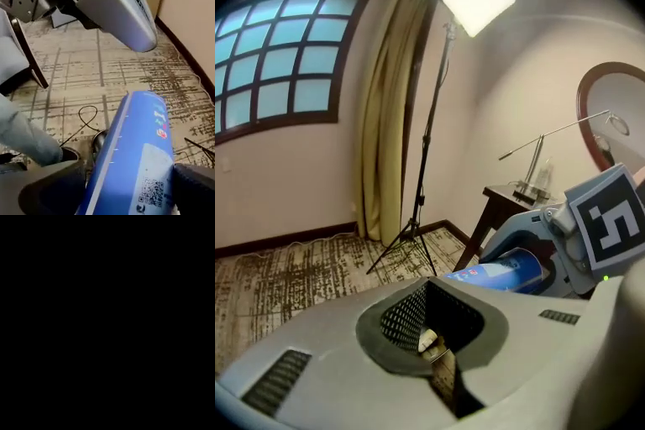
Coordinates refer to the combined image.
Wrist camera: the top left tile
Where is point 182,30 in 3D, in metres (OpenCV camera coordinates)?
(0.877, -0.943, 1.155)

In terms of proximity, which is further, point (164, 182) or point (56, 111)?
point (56, 111)

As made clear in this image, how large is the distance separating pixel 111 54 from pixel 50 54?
0.659 metres

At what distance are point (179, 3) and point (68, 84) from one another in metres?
1.602

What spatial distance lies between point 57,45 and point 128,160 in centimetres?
156.5

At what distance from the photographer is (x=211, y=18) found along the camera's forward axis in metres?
0.710

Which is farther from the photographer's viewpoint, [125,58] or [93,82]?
[125,58]

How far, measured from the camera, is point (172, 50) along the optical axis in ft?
4.244

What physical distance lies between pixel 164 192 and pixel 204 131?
1004 mm

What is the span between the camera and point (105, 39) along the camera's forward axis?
136.6 cm

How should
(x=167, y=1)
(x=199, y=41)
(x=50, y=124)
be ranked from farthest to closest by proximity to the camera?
(x=167, y=1), (x=199, y=41), (x=50, y=124)

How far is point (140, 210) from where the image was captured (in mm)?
53

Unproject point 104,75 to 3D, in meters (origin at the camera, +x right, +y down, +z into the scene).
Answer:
(-0.029, -0.281, 1.062)

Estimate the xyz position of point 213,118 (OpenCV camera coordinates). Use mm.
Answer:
(898, 109, 815)

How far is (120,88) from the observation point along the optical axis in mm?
989

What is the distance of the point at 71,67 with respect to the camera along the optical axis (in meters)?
1.118

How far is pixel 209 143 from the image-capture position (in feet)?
2.332

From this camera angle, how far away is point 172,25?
1.318 m

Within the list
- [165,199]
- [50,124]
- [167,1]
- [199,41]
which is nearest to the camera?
[165,199]

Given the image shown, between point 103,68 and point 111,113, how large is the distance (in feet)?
1.521

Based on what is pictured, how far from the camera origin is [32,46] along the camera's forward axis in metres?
1.320

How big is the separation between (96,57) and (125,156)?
1237mm
